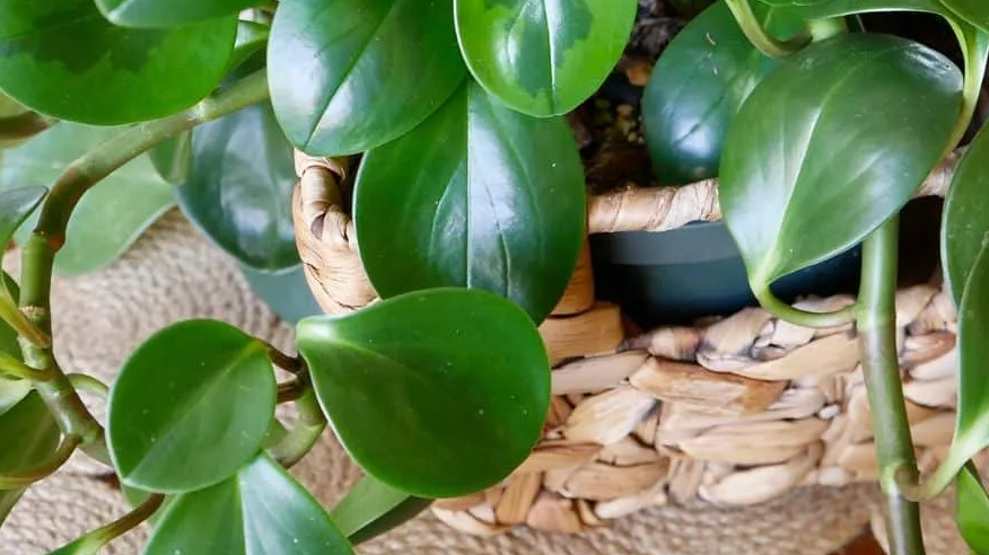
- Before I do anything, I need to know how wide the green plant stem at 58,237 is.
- Around 0.7 cm.
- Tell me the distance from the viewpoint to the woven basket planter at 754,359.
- Around 49.9 cm.
